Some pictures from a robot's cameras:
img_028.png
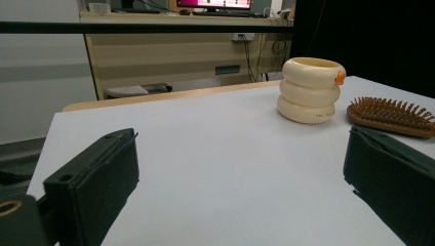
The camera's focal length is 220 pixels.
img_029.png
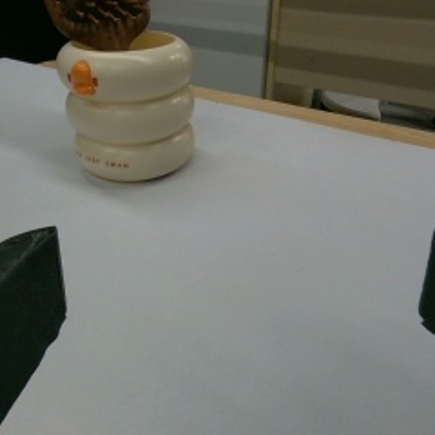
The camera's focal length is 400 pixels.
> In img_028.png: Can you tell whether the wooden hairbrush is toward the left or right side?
right
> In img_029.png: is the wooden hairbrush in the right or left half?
left
